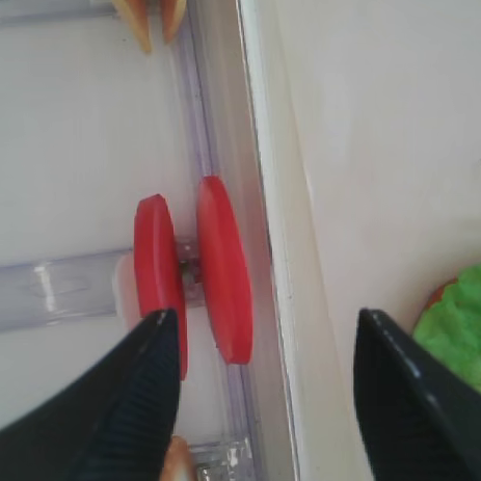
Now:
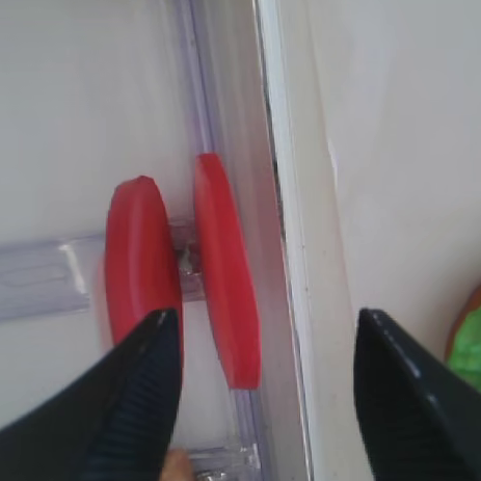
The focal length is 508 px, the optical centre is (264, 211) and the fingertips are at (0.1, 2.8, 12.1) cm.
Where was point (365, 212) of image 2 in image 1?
[336, 230]
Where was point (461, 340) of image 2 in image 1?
[419, 334]
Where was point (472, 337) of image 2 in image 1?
[427, 331]
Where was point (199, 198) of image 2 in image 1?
[203, 215]
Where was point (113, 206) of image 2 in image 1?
[138, 217]
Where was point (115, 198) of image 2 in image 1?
[139, 211]
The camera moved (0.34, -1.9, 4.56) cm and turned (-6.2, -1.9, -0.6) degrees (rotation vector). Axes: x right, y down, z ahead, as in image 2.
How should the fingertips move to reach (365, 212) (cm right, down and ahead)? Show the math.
In image 1: (336, 230)
Lens distortion: small
With the camera's turn undone = (336, 230) rotated by (6.2, 1.9, 0.6) degrees = (354, 176)
Disparity in y = 176 - 212 = -36 px
Pixels from centre = 176 - 211 = -35 px
Depth = (focal length · move down - pixels from centre · move ahead) / disparity = (508 · (-1.9) - (-35) · 4.56) / (-36) = (-965.2 - (-159.6)) / (-36) = -805.6 / (-36) = 22.4 cm
Right of the camera = (x - centre x) · depth / focal length = (365 - 264) · 22.4 / 508 = 4.5 cm
Down from the camera = (y - centre y) · depth / focal length = (212 - 211) · 22.4 / 508 = 0.0 cm
From the fingertips = (right, down, depth) - fingertips = (4.5, 0.0, 22.4) - (0.1, 2.8, 12.1) = (4.4, -2.8, 10.3) cm
Between the fingers? no
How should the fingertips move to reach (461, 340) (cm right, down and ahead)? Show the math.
In image 1: (419, 334)
Lens distortion: small
With the camera's turn undone = (419, 334) rotated by (6.2, 1.9, 0.6) degrees = (433, 280)
Disparity in y = 280 - 340 = -60 px
Pixels from centre = 280 - 211 = 69 px
Depth = (focal length · move down - pixels from centre · move ahead) / disparity = (508 · (-1.9) - 69 · 4.56) / (-60) = (-965.2 - 314.64) / (-60) = -1279.84 / (-60) = 21.3 cm
Right of the camera = (x - centre x) · depth / focal length = (461 - 264) · 21.3 / 508 = 8.3 cm
Down from the camera = (y - centre y) · depth / focal length = (340 - 211) · 21.3 / 508 = 5.4 cm
From the fingertips = (right, down, depth) - fingertips = (8.3, 5.4, 21.3) - (0.1, 2.8, 12.1) = (8.2, 2.6, 9.2) cm
Between the fingers? no
